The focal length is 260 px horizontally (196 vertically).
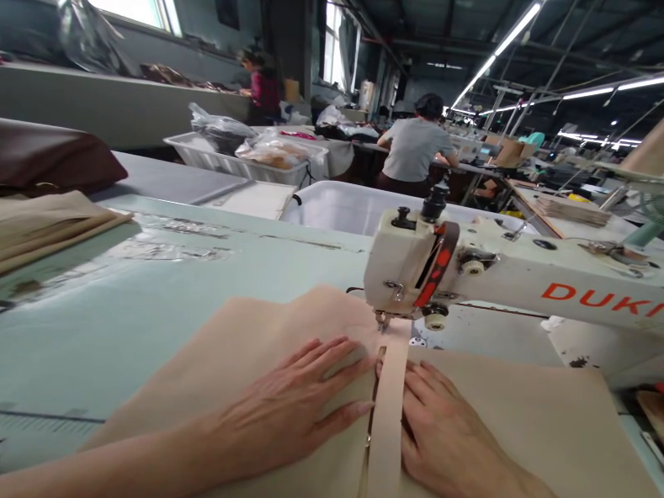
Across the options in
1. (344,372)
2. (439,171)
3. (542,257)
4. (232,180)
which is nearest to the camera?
(542,257)

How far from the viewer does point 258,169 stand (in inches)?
58.36

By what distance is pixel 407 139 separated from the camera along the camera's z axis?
1564 millimetres

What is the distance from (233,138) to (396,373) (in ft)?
5.288

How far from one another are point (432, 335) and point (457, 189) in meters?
2.220

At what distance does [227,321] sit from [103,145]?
2.132ft

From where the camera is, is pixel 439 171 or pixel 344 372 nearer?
pixel 344 372

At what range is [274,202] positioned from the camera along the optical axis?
0.802 meters

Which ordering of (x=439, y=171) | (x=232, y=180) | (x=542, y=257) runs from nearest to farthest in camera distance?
(x=542, y=257)
(x=232, y=180)
(x=439, y=171)

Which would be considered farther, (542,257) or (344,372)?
(344,372)

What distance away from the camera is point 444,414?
0.656 feet

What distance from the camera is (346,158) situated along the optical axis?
1896 mm

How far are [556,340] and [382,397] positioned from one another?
0.948ft

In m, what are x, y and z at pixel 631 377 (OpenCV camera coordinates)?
(0.343, 0.200, 0.208)

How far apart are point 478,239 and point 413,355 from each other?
0.220 m

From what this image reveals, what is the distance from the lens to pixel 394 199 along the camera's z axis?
118.2 cm

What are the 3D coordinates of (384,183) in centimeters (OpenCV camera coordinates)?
(37.7, -60.8, 183.1)

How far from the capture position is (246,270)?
0.452 metres

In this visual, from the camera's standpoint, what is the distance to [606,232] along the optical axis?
3.244 feet

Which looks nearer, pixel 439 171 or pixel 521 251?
pixel 521 251

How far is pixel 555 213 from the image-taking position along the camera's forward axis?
101.0 cm

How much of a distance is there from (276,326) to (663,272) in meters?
0.412

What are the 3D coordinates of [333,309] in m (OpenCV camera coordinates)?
(0.004, 0.112, 0.372)
